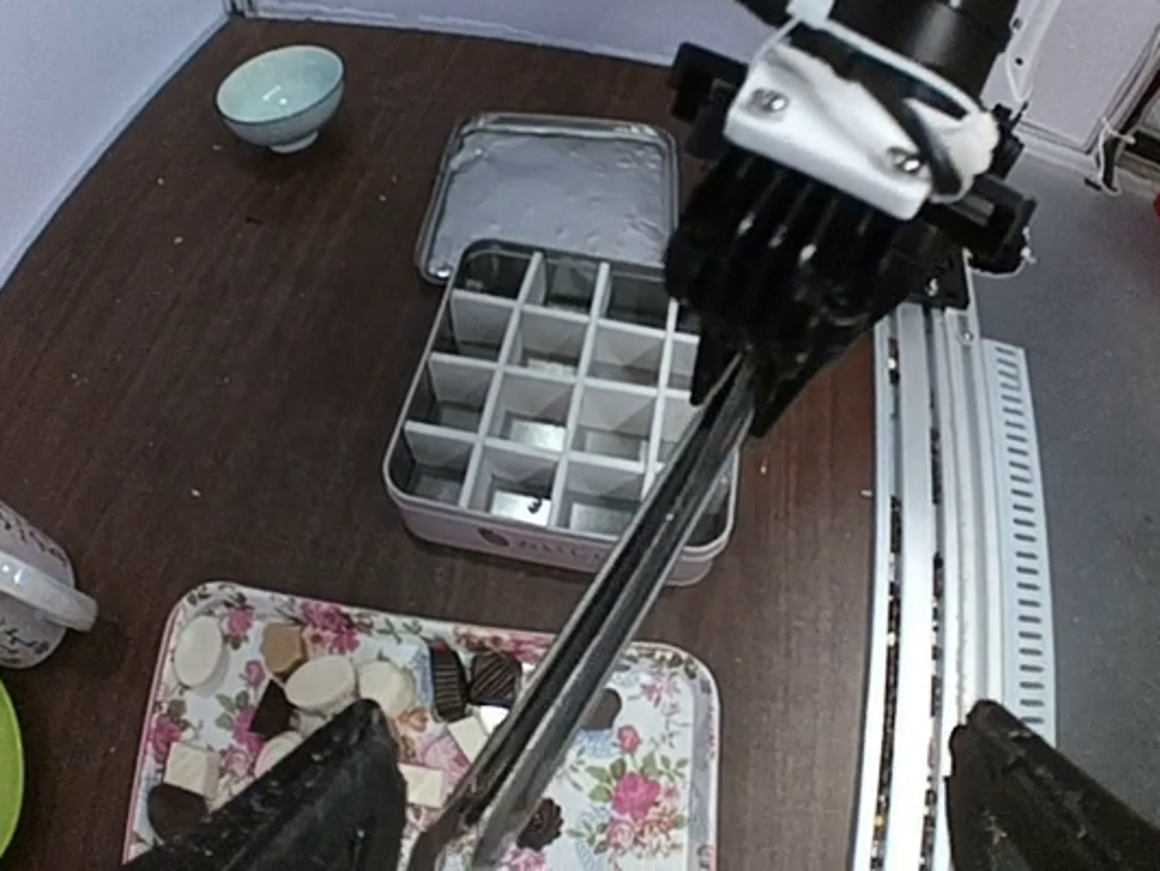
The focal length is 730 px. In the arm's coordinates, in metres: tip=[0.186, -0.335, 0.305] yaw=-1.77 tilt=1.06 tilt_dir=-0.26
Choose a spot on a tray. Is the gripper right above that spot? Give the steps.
Tray: pixel (632, 789)
Where the gripper would land: (611, 811)
Error right in the picture ≈ 0.010 m
Error up in the picture ≈ 0.012 m
Picture right, in the arm's axes = (cos(yaw), sin(yaw)) = (cos(-1.77), sin(-1.77)) = (-0.198, -0.980)
Picture up, in the arm's axes = (-sin(yaw), cos(yaw)) = (0.980, -0.198)
Move = error right × picture right + error up × picture up = 0.010 × (-0.198, -0.980) + 0.012 × (0.980, -0.198) = (0.010, -0.012) m
Target = tip + move = (0.186, -0.335) + (0.010, -0.012) = (0.196, -0.347) m
Distance to move = √(0.010² + (-0.012)²) = 0.016 m
Lined up (within 0.02 m)? 0.016 < 0.02, so yes
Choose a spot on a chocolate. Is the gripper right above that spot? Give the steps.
Chocolate: pixel (497, 673)
Where the gripper would land: (611, 811)
Error right in the picture ≈ -0.060 m
Error up in the picture ≈ 0.064 m
Picture right, in the arm's axes = (cos(yaw), sin(yaw)) = (cos(-1.77), sin(-1.77)) = (-0.198, -0.980)
Picture up, in the arm's axes = (-sin(yaw), cos(yaw)) = (0.980, -0.198)
Move = error right × picture right + error up × picture up = -0.060 × (-0.198, -0.980) + 0.064 × (0.980, -0.198) = (0.075, 0.046) m
Target = tip + move = (0.186, -0.335) + (0.075, 0.046) = (0.261, -0.289) m
Distance to move = √(0.075² + 0.046²) = 0.088 m
Lined up (within 0.02 m)? 0.088 ≥ 0.02, so no
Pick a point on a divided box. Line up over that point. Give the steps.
Divided box: pixel (549, 408)
Where the gripper would land: (611, 811)
Error right in the picture ≈ -0.048 m
Error up in the picture ≈ 0.221 m
Picture right, in the arm's axes = (cos(yaw), sin(yaw)) = (cos(-1.77), sin(-1.77)) = (-0.198, -0.980)
Picture up, in the arm's axes = (-sin(yaw), cos(yaw)) = (0.980, -0.198)
Move = error right × picture right + error up × picture up = -0.048 × (-0.198, -0.980) + 0.221 × (0.980, -0.198) = (0.226, 0.003) m
Target = tip + move = (0.186, -0.335) + (0.226, 0.003) = (0.412, -0.332) m
Distance to move = √(0.226² + 0.003²) = 0.226 m
Lined up already (within 0.02 m)? 0.226 ≥ 0.02, so no
